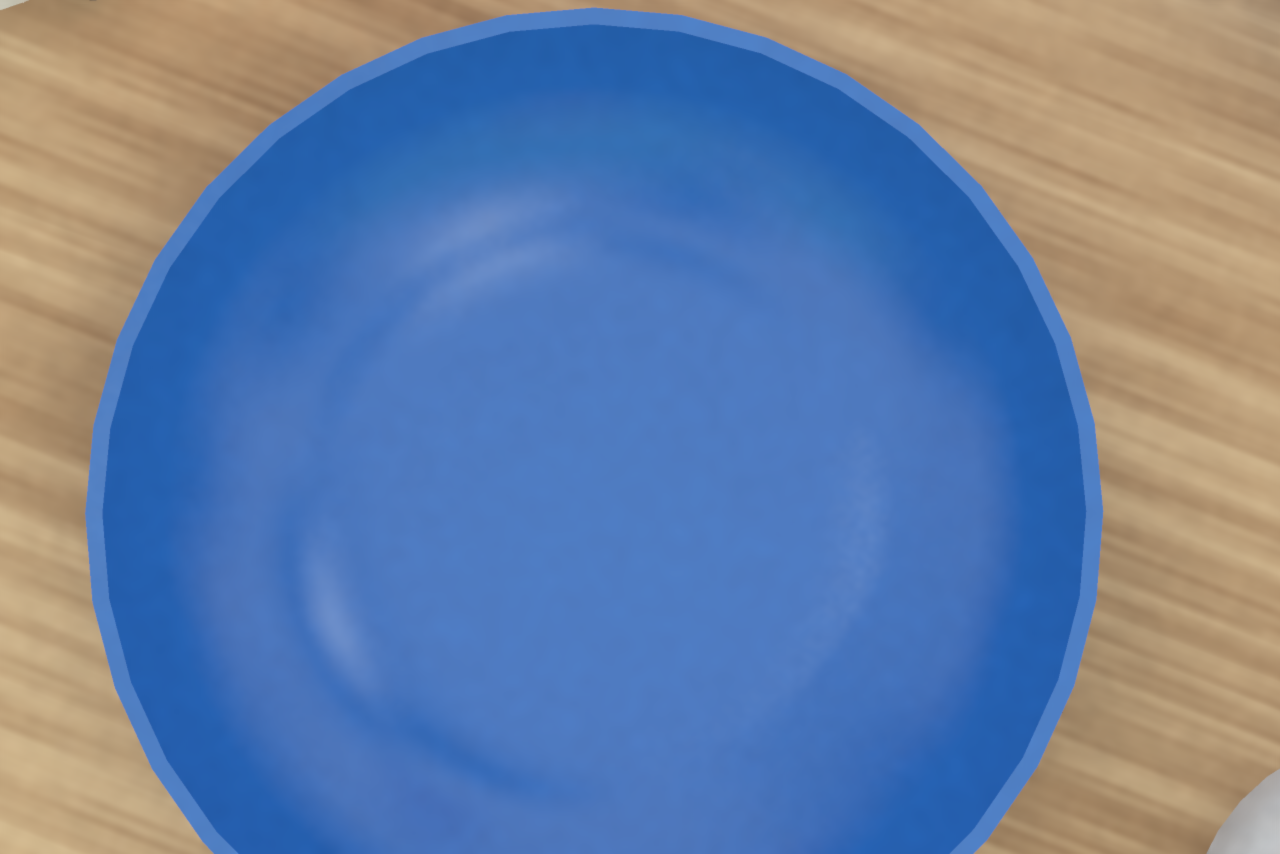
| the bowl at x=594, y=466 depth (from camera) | 60.4 cm |
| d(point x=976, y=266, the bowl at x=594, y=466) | 8.2 cm |
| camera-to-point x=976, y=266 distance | 58.0 cm |
